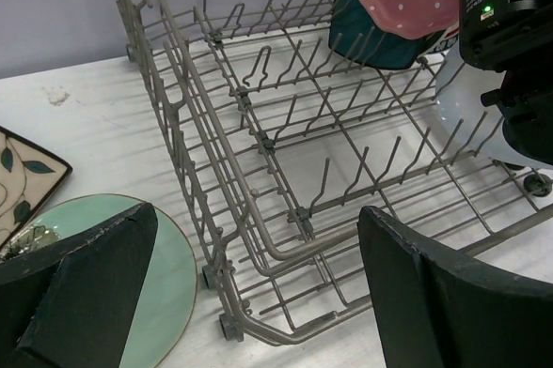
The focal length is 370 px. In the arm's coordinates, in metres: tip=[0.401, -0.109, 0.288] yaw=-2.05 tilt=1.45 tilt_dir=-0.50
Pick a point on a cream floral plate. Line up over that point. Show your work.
Cream floral plate: at (17, 173)
Going straight down, the gripper lands at: (229, 292)
Offset right in the image ≈ -0.239 m
Offset up in the image ≈ 0.150 m
Image right, in the arm's axes = (cos(yaw), sin(yaw)) = (cos(-2.05), sin(-2.05)) = (-0.461, -0.887)
Image up, in the arm's axes = (-sin(yaw), cos(yaw)) = (0.887, -0.461)
Move = offset right * image right + offset up * image up = -0.239 * (-0.461, -0.887) + 0.150 * (0.887, -0.461) = (0.243, 0.143) m
Goal = tip + move = (0.401, -0.109) + (0.243, 0.143) = (0.644, 0.034) m
Length of the move = sqrt(0.243^2 + 0.143^2) = 0.282 m
Lined up before the move (within 0.02 m)? 0.282 >= 0.02, so no
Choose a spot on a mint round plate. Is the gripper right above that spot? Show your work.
Mint round plate: at (167, 297)
Going straight down, the gripper lands at: (229, 292)
Offset right in the image ≈ -0.054 m
Offset up in the image ≈ 0.025 m
Image right, in the arm's axes = (cos(yaw), sin(yaw)) = (cos(-2.05), sin(-2.05)) = (-0.461, -0.887)
Image up, in the arm's axes = (-sin(yaw), cos(yaw)) = (0.887, -0.461)
Move = offset right * image right + offset up * image up = -0.054 * (-0.461, -0.887) + 0.025 * (0.887, -0.461) = (0.047, 0.036) m
Goal = tip + move = (0.401, -0.109) + (0.047, 0.036) = (0.448, -0.073) m
Length of the move = sqrt(0.047^2 + 0.036^2) = 0.059 m
Lined up (within 0.02 m)? 0.059 >= 0.02, so no
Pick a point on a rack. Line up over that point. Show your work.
Rack: at (289, 135)
Going straight down, the gripper lands at: (229, 292)
Offset right in the image ≈ 0.075 m
Offset up in the image ≈ 0.242 m
Image right, in the arm's axes = (cos(yaw), sin(yaw)) = (cos(-2.05), sin(-2.05)) = (-0.461, -0.887)
Image up, in the arm's axes = (-sin(yaw), cos(yaw)) = (0.887, -0.461)
Move = offset right * image right + offset up * image up = 0.075 * (-0.461, -0.887) + 0.242 * (0.887, -0.461) = (0.180, -0.178) m
Goal = tip + move = (0.401, -0.109) + (0.180, -0.178) = (0.581, -0.287) m
Length of the move = sqrt(0.180^2 + (-0.178)^2) = 0.253 m
Lined up before the move (within 0.02 m)? 0.253 >= 0.02, so no
